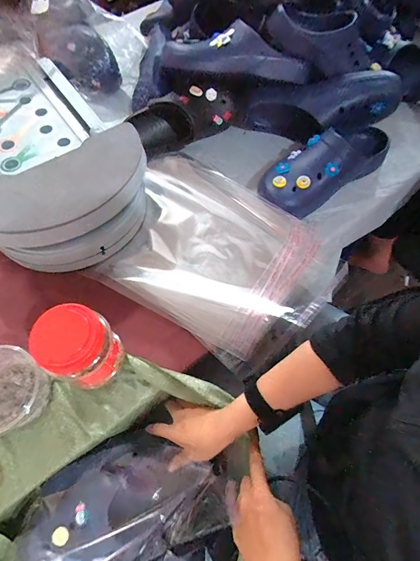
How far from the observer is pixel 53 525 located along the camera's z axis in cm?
44.0

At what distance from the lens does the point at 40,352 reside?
0.39 meters

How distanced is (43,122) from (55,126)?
0.03 metres

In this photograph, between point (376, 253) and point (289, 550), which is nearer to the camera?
point (289, 550)

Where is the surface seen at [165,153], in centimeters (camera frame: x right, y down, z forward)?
(-9.5, -26.7, 68.7)

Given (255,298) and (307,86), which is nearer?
(255,298)

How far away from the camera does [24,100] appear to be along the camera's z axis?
0.67 meters

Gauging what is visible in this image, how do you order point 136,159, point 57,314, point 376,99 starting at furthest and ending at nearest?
point 376,99 → point 136,159 → point 57,314

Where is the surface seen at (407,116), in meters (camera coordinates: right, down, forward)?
(0.442, -0.367, 0.729)

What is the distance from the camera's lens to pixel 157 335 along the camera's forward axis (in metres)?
0.53

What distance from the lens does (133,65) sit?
79.2 centimetres

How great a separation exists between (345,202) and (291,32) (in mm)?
340

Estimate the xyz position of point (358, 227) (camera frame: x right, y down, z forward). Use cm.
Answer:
(31.9, -11.3, 70.1)

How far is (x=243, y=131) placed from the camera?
735mm

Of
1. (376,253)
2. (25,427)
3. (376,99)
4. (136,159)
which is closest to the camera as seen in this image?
(25,427)

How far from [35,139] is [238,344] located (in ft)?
1.82

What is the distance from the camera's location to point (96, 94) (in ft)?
2.52

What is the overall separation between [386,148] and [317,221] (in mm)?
239

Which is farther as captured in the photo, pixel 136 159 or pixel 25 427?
pixel 136 159

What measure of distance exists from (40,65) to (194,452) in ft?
2.76

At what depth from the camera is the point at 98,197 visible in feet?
1.74

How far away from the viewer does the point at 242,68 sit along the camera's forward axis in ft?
2.06
